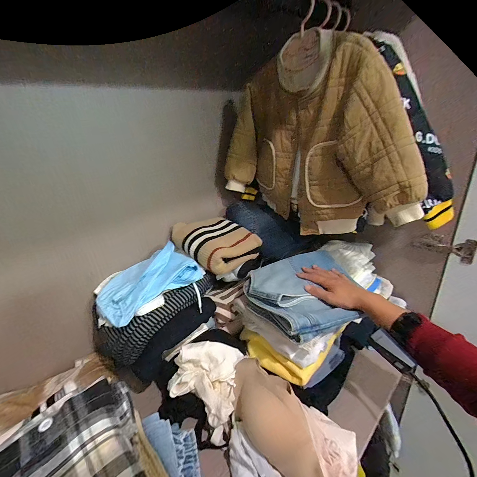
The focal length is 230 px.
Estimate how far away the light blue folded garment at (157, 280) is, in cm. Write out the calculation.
Opposite edges: (99, 315), (191, 258)
Real span ≈ 25.5 cm
Apparent span = sqrt((191 - 99)^2 + (315 - 258)^2) = 108 px
Depth = focal length * real span / apparent span = 230 * 25.5 / 108 = 54.3 cm
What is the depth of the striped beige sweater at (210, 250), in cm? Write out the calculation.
Opposite edges: (175, 224), (247, 262)
Real span ≈ 22.6 cm
Apparent span = sqrt((247 - 175)^2 + (262 - 224)^2) = 81 px
Depth = focal length * real span / apparent span = 230 * 22.6 / 81 = 64.2 cm
